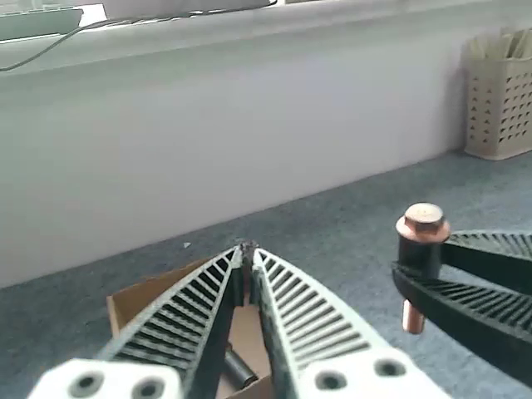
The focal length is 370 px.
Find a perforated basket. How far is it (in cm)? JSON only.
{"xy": [499, 99], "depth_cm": 55.5}
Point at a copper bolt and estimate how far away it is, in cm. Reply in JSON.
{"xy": [424, 224], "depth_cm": 15.6}
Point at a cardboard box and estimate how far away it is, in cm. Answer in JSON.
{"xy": [125, 303], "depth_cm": 35.2}
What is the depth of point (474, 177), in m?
0.566
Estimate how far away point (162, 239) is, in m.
0.514
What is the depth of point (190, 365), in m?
0.082
